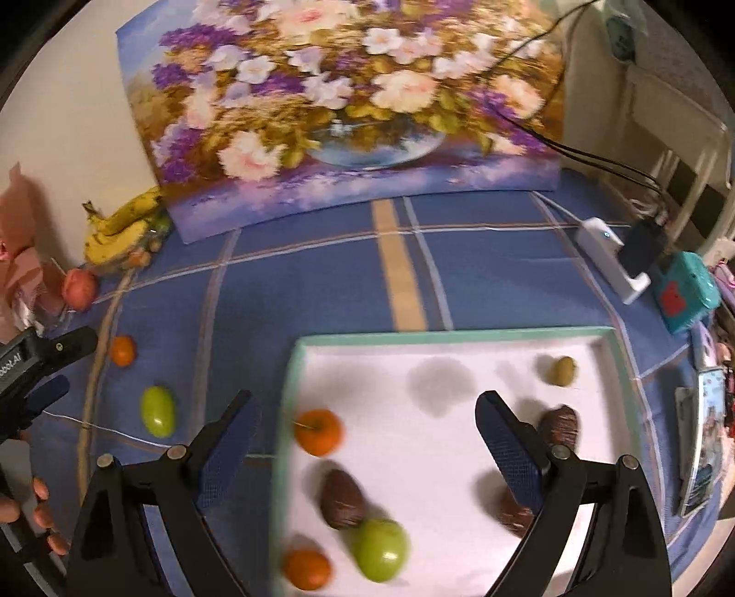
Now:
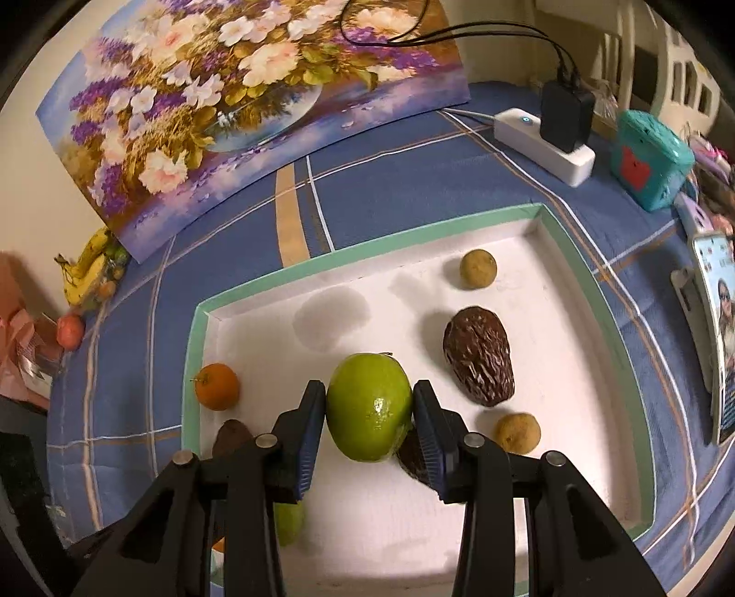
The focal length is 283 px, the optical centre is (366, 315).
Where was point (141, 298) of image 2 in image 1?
[188, 285]
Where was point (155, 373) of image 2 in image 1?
[209, 386]
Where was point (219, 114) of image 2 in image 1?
[336, 121]
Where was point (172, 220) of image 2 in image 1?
[241, 212]
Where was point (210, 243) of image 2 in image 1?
[293, 257]
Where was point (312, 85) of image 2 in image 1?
[436, 131]
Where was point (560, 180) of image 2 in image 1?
[617, 295]
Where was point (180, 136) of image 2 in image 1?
[284, 127]
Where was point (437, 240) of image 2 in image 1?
[539, 339]
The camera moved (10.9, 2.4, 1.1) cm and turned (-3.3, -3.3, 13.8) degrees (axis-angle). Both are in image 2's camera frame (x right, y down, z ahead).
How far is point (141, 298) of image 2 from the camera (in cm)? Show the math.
Match in image 1: (188, 285)
Lens distortion: too large to triangulate
Depth ≈ 30.7 cm
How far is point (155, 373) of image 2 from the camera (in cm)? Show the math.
Match in image 1: (209, 386)
Lens distortion: too large to triangulate
Depth ≈ 23.8 cm
